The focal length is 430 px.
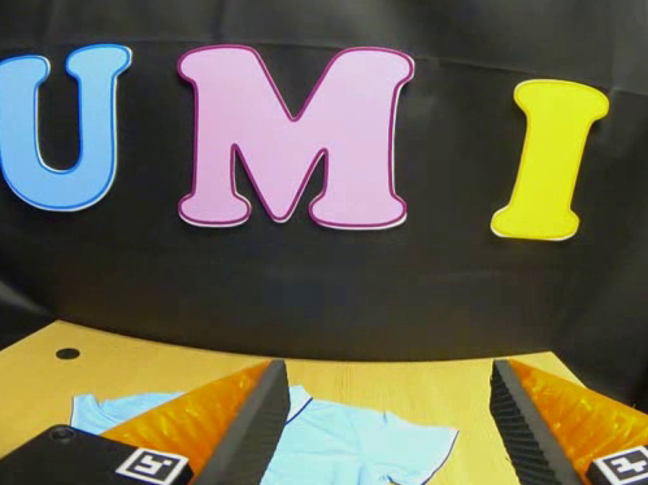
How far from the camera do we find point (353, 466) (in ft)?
1.57

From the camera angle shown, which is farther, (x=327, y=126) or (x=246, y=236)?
(x=246, y=236)

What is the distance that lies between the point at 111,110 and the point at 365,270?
20.57 inches

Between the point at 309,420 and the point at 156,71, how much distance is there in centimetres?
65.4

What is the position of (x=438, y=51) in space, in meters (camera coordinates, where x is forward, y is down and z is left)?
(0.552, -0.328, -0.168)

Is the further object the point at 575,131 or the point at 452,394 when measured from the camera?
the point at 452,394

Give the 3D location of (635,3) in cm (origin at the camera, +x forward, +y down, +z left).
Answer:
(49.4, -49.8, -58.0)

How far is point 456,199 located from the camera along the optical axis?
0.62 meters

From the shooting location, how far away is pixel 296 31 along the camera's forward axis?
1.794 ft

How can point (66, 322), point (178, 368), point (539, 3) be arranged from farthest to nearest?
point (66, 322) → point (178, 368) → point (539, 3)

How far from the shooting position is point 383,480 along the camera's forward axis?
449 mm

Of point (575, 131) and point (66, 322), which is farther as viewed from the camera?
point (66, 322)

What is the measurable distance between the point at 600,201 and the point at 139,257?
830mm

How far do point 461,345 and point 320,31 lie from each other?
26.61 inches

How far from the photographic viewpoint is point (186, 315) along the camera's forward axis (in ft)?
2.52

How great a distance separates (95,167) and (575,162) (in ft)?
2.69

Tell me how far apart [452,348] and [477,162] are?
40.6 centimetres

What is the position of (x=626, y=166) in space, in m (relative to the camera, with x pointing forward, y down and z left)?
(0.592, -0.137, -0.539)

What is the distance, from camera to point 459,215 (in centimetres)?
63.2

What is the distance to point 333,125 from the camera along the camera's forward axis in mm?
583

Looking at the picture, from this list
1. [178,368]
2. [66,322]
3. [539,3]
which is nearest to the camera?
[539,3]

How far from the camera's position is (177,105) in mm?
593

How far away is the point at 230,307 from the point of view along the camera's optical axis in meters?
0.74
